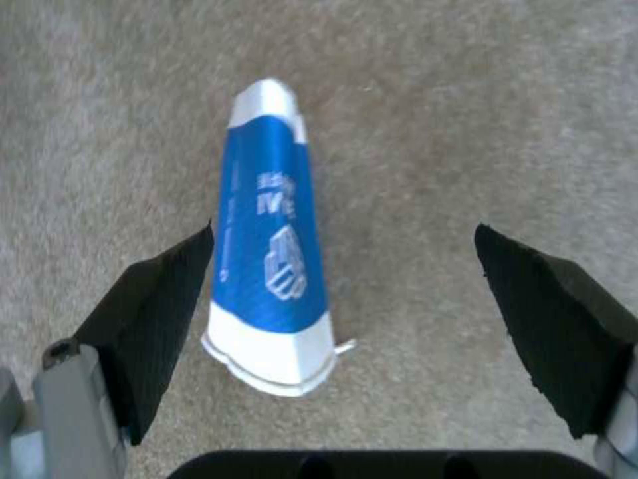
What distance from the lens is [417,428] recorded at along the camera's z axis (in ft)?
0.604

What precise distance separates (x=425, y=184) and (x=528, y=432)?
118 millimetres

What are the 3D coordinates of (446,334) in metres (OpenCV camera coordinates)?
(0.073, 0.043, 0.185)

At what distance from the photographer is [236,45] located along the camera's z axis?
22.8cm

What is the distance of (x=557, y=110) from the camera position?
7.22 inches

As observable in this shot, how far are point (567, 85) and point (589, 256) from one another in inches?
2.92

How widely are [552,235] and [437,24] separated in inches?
4.57

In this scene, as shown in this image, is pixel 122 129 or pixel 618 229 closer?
pixel 618 229

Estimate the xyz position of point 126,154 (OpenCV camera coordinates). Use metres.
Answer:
(-0.144, -0.046, 0.237)

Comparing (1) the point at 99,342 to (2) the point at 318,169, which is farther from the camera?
(2) the point at 318,169

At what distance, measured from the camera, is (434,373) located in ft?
0.605

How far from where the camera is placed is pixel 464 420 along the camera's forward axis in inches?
7.07

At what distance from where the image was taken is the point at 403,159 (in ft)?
0.654

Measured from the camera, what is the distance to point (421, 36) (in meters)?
0.202

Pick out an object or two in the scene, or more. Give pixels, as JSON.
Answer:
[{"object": "wrapper", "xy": [272, 253]}]

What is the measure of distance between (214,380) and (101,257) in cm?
11.2

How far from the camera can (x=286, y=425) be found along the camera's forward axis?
19.9 centimetres

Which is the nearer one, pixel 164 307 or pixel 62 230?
pixel 164 307
